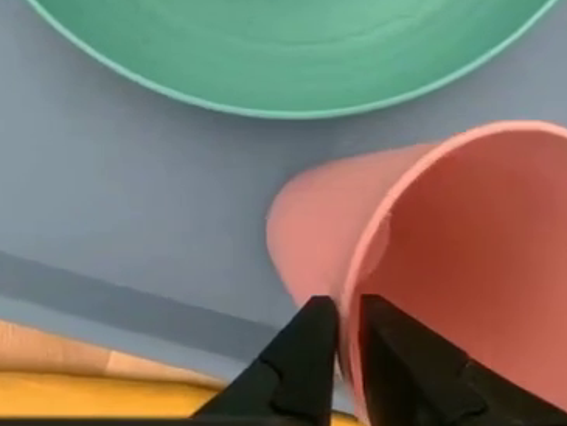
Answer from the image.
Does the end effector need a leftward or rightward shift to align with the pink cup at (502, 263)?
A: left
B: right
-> B
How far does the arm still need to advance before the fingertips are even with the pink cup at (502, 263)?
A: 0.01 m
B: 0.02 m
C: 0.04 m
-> C
